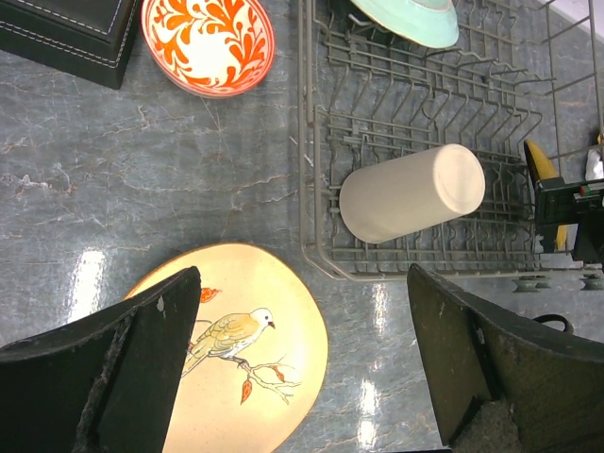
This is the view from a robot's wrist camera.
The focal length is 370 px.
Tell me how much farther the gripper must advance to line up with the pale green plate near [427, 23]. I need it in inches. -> Approximately 13.4 inches.
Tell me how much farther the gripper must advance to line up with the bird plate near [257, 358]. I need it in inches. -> Approximately 1.9 inches.
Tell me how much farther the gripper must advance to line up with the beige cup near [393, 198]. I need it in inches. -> Approximately 6.0 inches.
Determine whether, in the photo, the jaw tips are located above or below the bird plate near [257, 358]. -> In the photo, the jaw tips are above the bird plate near [257, 358].
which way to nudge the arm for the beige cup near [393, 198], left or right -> The beige cup near [393, 198]? right.
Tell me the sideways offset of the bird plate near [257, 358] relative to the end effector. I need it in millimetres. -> For the bird plate near [257, 358]: 47 millimetres left.
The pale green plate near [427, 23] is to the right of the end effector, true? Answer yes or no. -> Yes
